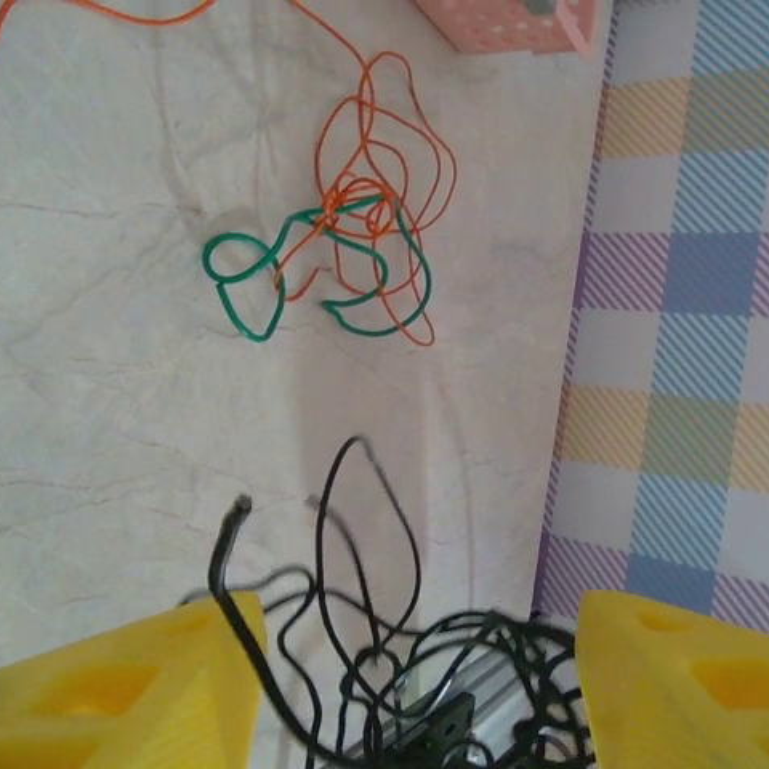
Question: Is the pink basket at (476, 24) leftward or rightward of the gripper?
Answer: Right.

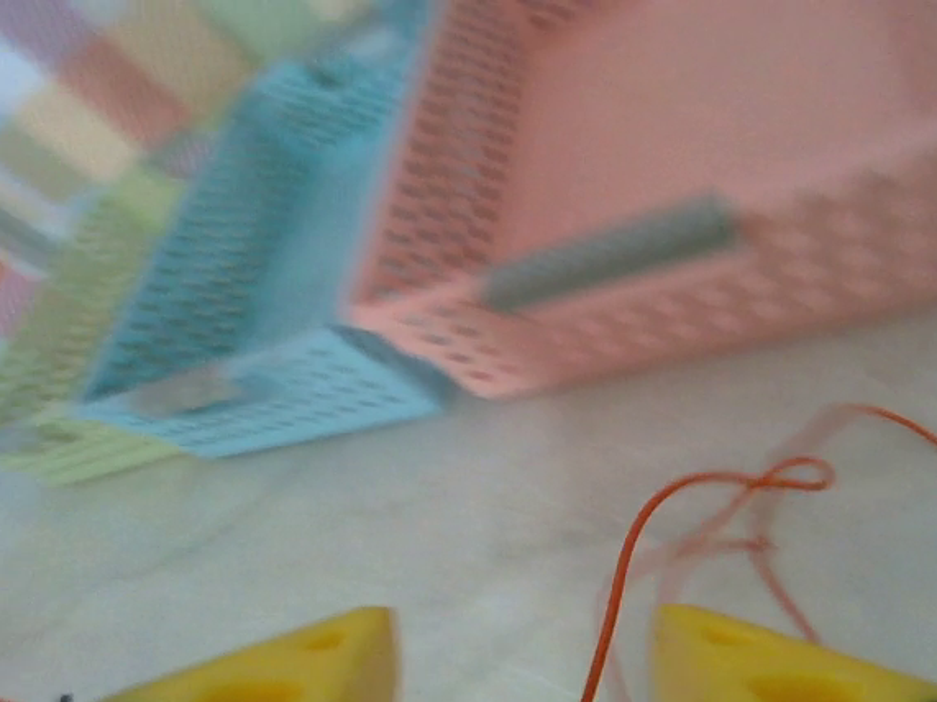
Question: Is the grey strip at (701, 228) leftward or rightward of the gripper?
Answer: Right.

